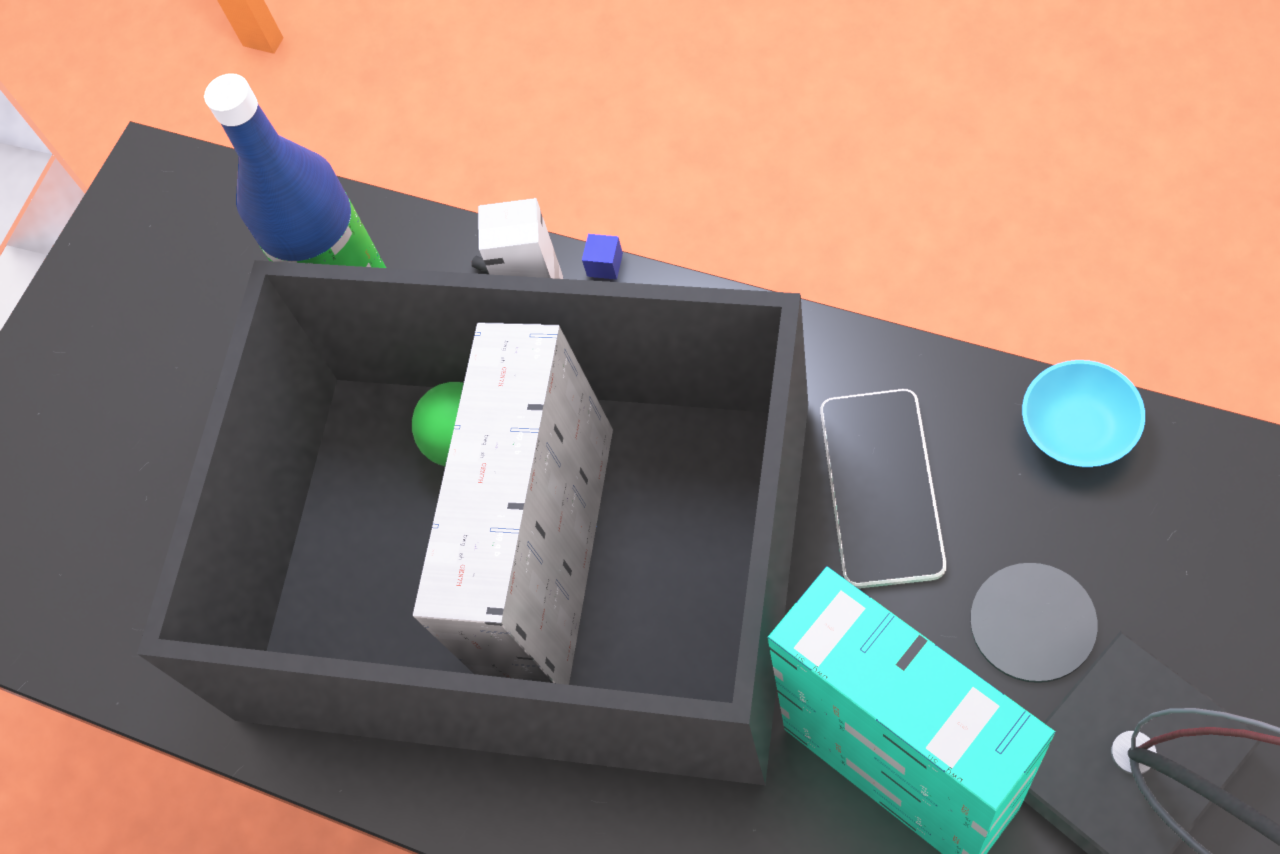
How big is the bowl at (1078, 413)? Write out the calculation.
Physical size: about 8.7 cm
Opposite edges: (1023, 413), (1144, 413)
Size in the image = 1144 - 1023 = 121 px
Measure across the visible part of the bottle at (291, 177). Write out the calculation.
Physical size: about 7.2 cm
Opposite edges: (237, 207), (325, 159)
Size in the image = sqrt((325 - 237)^2 + (207 - 159)^2) = 100 px
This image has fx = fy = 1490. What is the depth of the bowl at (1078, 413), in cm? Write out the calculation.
Depth = focal length * physical size / size in the image = 1490 * 8.7 / 121 = 107.1 cm
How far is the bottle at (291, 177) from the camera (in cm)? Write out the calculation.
Depth = focal length * physical size / size in the image = 1490 * 7.2 / 100 = 107.3 cm
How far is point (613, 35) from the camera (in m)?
2.320
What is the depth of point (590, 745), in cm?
101.4
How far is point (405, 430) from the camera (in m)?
1.205
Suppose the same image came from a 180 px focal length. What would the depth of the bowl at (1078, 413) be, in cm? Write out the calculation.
Depth = focal length * physical size / size in the image = 180 * 8.7 / 121 = 12.9 cm
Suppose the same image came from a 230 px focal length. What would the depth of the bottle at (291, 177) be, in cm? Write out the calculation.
Depth = focal length * physical size / size in the image = 230 * 7.2 / 100 = 16.6 cm
